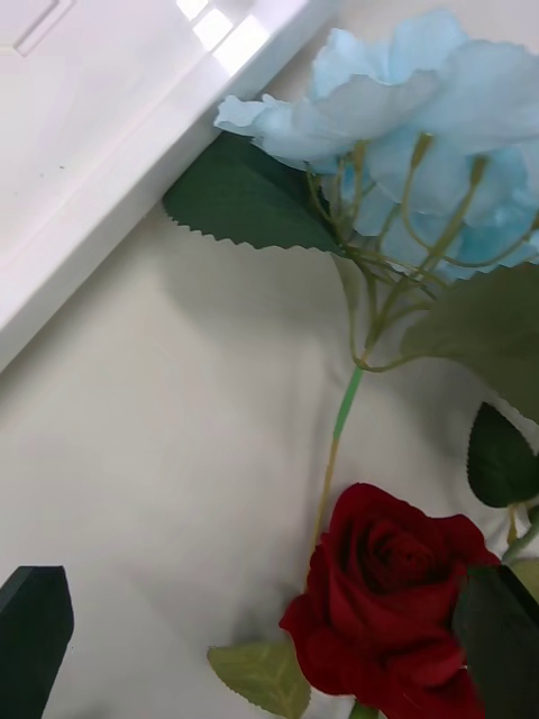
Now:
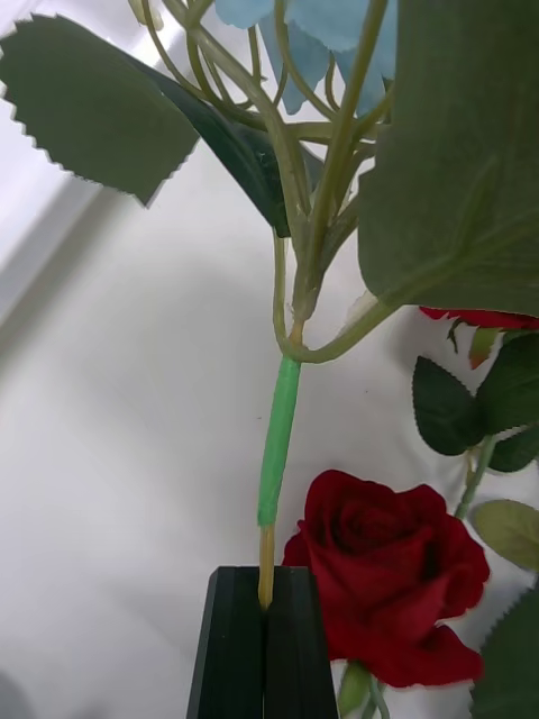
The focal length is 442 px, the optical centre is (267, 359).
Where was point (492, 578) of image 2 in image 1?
hidden
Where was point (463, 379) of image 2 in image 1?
[522, 430]
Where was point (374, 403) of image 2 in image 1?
[427, 445]
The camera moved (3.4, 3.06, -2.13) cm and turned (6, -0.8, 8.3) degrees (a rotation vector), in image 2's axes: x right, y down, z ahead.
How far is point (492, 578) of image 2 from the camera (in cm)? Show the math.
In image 1: hidden, so can't triangulate
Depth ≈ 25.0 cm
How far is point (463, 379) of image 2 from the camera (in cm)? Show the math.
In image 1: (522, 430)
Lens distortion: small
Corrected for the turn = (522, 430) rotated by (-6, 0.8, -8.3) degrees = (546, 440)
Disparity in x = 546 - 463 = 83 px
Pixels from centre = 546 - 267 = 279 px
Depth = (focal length * move right - pixels from centre * move ahead) / disparity = (442 * 3.4 - 279 * (-2.13)) / 83 = (1502.8 - (-594.27)) / 83 = 2097.07 / 83 = 25.3 cm
